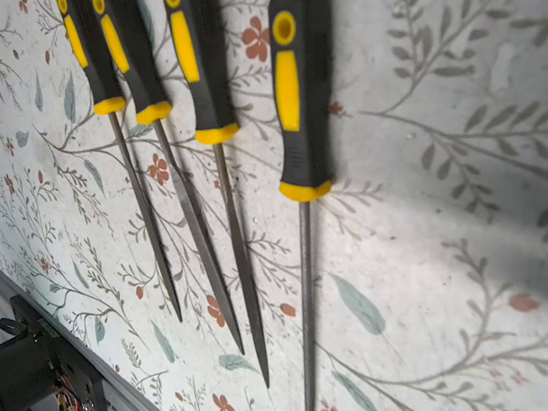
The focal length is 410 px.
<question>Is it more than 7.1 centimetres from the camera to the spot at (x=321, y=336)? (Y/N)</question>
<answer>Y</answer>
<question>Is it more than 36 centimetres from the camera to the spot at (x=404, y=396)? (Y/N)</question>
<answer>N</answer>
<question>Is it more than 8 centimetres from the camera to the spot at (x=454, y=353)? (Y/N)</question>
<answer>Y</answer>
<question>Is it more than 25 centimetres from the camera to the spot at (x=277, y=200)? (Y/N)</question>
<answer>N</answer>
